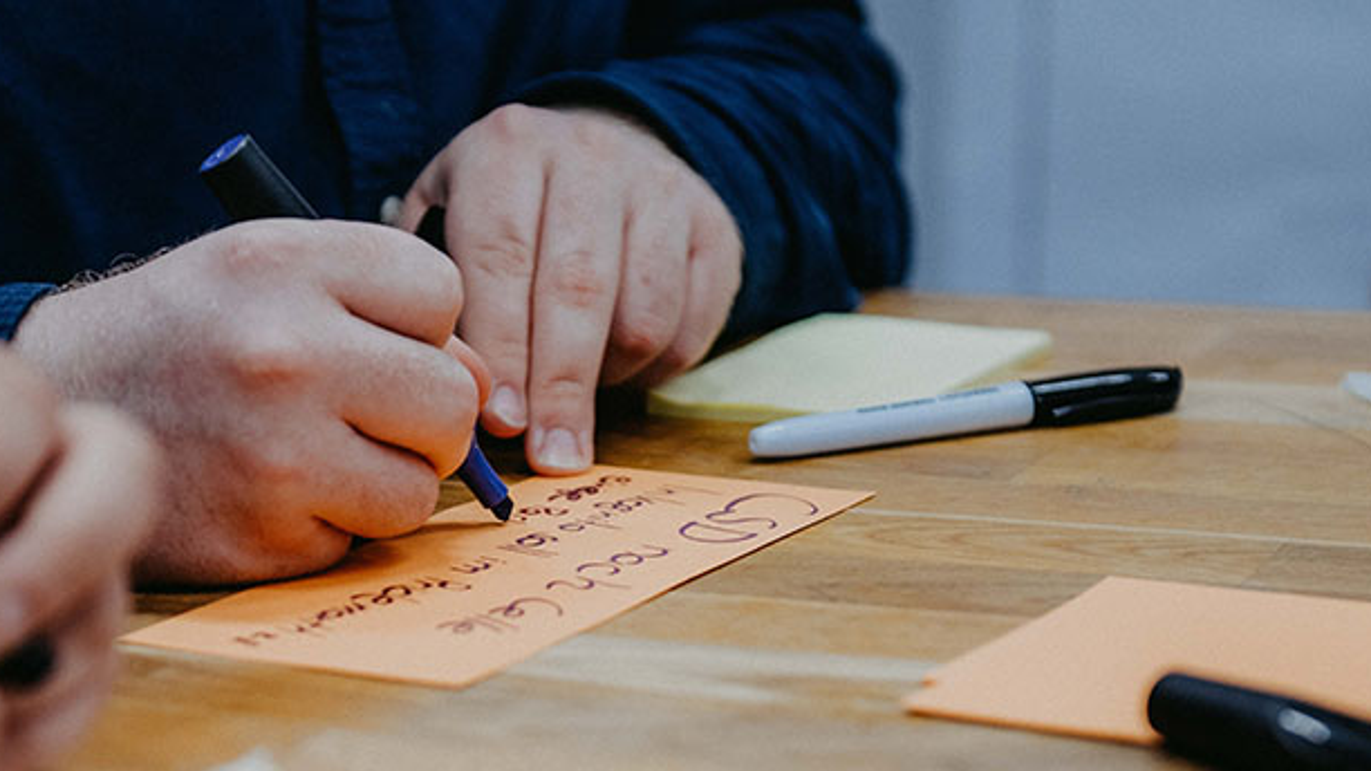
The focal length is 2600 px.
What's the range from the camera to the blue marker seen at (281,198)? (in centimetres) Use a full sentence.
The blue marker seen at (281,198) lies at roughly 67.5 centimetres from the camera.
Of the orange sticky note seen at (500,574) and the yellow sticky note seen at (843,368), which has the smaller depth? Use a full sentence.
The orange sticky note seen at (500,574) and the yellow sticky note seen at (843,368) differ in depth, and the closer of them is the orange sticky note.
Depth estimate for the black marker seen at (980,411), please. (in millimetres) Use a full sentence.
The black marker seen at (980,411) sits 769 millimetres from the camera.
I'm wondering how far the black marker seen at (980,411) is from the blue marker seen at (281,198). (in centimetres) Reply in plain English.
Straight-line distance, the blue marker seen at (281,198) to the black marker seen at (980,411): 22.2 centimetres.
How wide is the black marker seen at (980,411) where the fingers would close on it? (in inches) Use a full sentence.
The black marker seen at (980,411) measures 0.5 inches across.
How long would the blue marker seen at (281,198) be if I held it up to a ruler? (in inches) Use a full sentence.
The estimate for the length of the blue marker seen at (281,198) is 4.7 inches.
